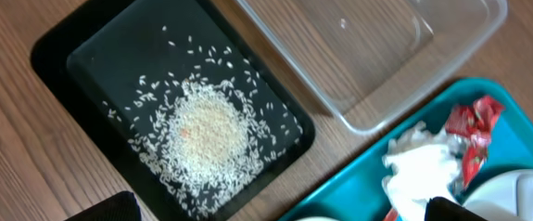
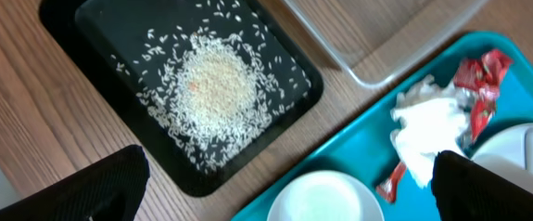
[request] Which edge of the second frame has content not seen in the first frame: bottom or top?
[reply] Bottom
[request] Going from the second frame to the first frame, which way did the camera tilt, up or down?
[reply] Up
